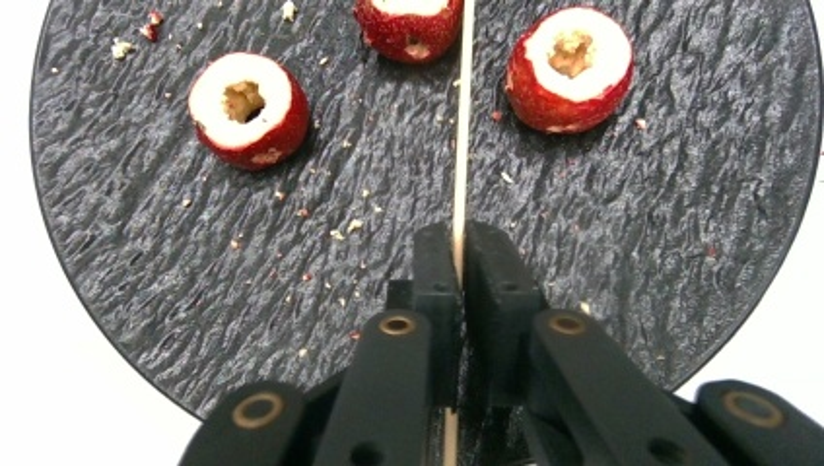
> What distance separates the round black slate plate @ 650,216 from the red cored fruit @ 247,98?
112 millimetres.
> What's the minimum gripper opening that fits around the red cored fruit @ 247,98?
30 millimetres.
